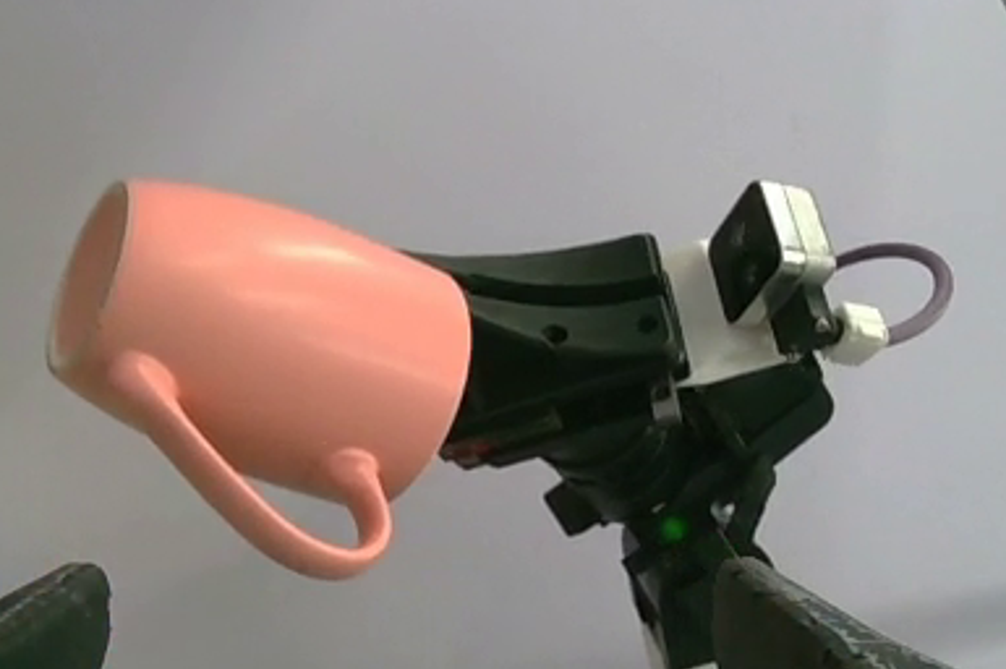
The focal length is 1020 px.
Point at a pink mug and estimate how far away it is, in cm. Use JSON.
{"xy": [270, 343], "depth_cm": 27.6}
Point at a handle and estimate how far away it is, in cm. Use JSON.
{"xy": [142, 377], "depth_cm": 26.5}
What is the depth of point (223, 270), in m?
0.27
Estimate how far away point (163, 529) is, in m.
0.82
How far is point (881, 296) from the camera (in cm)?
78.7
